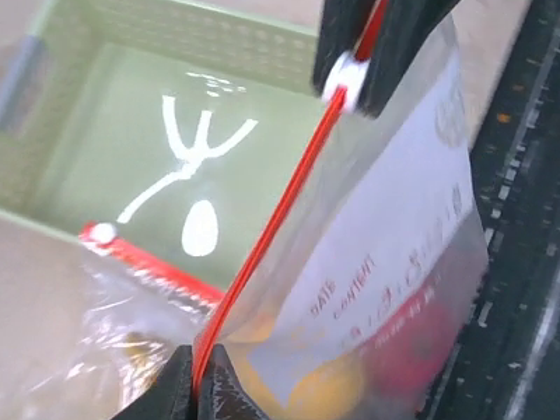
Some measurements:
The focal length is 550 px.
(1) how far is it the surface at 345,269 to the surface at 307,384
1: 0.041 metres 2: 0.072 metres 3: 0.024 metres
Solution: 1: 0.041 metres
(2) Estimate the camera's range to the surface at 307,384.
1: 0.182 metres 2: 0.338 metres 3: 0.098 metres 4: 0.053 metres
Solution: 1: 0.182 metres
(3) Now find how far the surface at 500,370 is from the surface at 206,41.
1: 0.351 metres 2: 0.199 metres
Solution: 1: 0.351 metres
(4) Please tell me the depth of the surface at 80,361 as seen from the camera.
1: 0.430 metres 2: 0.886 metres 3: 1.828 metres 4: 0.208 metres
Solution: 1: 0.430 metres
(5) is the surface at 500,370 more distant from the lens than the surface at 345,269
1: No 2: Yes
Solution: 2: Yes
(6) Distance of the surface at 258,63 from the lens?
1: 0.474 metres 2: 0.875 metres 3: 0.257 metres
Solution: 1: 0.474 metres
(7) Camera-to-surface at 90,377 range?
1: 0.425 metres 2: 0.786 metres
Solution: 1: 0.425 metres
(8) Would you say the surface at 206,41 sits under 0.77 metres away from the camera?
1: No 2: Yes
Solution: 2: Yes
